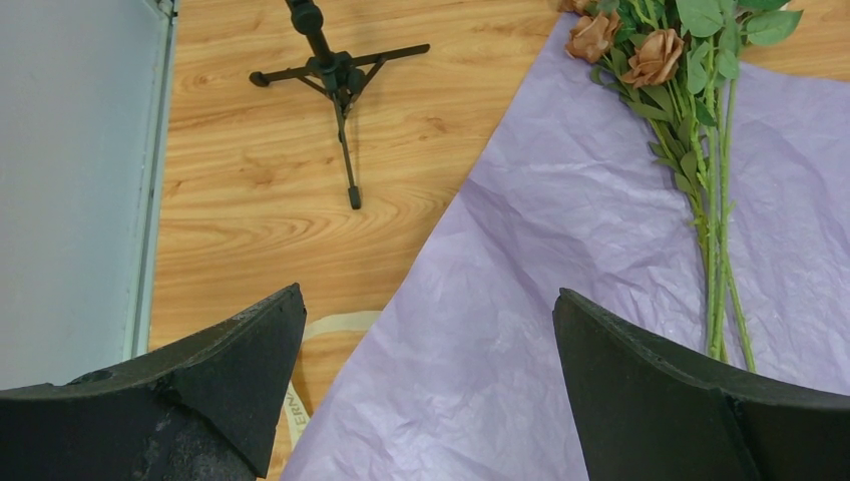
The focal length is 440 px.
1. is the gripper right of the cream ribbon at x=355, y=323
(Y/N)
Y
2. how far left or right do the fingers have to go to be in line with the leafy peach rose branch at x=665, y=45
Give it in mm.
Right 196 mm
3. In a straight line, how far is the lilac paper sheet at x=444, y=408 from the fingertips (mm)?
Approximately 187 mm
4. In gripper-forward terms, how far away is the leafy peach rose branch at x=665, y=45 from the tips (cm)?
Approximately 27.9 cm
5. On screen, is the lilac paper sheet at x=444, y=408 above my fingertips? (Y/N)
N
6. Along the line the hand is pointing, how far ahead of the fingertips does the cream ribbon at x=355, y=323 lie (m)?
Approximately 0.109 m
